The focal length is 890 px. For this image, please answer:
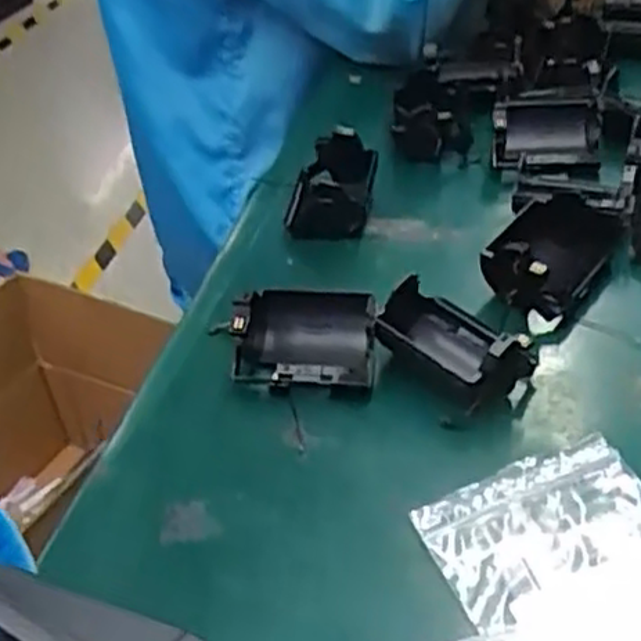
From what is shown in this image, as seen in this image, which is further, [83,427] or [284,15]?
[83,427]

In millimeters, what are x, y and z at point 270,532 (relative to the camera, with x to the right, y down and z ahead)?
(-21, 91, 381)

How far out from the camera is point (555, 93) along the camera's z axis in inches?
25.10

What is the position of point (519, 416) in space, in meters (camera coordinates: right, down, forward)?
(0.098, 0.047, 0.433)

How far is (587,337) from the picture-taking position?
46.1 cm

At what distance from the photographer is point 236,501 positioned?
0.39 meters

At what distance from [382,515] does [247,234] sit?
0.24m

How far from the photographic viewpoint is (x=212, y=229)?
950 mm

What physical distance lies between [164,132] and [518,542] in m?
0.69

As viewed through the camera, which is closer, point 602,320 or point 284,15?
point 602,320

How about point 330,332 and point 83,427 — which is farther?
point 83,427

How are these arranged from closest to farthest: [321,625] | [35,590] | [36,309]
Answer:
[35,590] → [321,625] → [36,309]

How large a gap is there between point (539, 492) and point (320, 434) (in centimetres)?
10.6

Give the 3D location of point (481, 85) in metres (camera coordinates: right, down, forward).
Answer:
(0.120, -0.175, 0.656)

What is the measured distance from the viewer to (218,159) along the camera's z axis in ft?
3.00

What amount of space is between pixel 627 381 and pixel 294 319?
0.562ft

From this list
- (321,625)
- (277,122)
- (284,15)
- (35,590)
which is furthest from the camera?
(277,122)

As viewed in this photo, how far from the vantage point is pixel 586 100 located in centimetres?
60.9

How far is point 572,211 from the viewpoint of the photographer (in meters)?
0.51

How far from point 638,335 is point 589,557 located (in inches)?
5.72

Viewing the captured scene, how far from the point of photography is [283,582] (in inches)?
14.33

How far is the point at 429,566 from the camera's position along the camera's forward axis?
365 mm

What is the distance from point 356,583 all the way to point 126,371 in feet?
3.20
